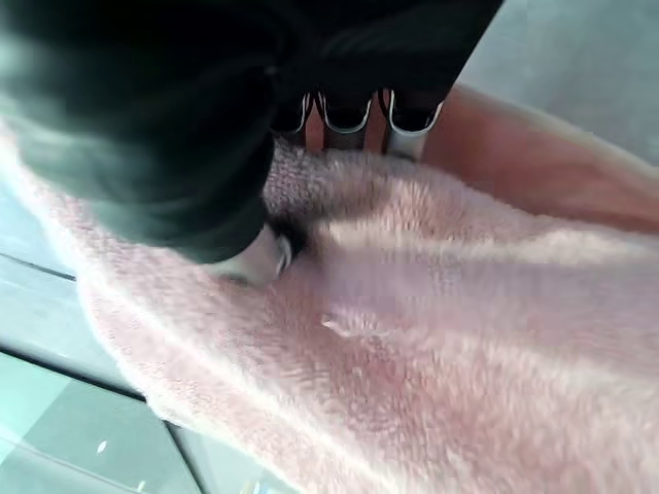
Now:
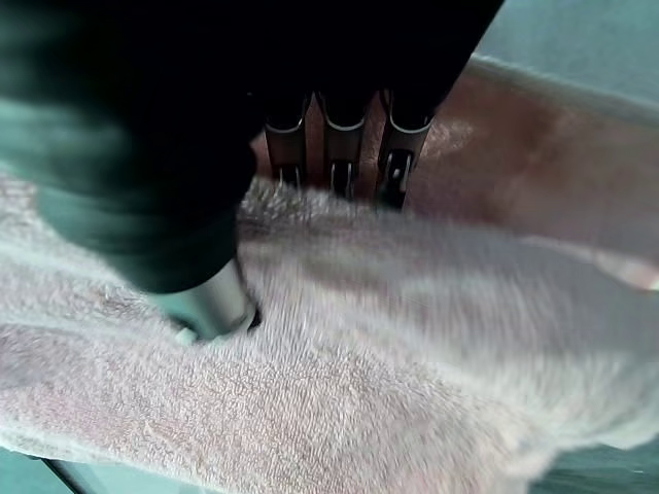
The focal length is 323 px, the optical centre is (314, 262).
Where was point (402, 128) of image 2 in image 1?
on the gripper
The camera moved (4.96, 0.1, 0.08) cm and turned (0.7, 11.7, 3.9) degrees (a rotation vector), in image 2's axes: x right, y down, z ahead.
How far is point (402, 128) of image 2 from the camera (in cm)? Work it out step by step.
In image 1: it moves with the camera, so can't triangulate
Estimated depth ≈ 11.4 cm
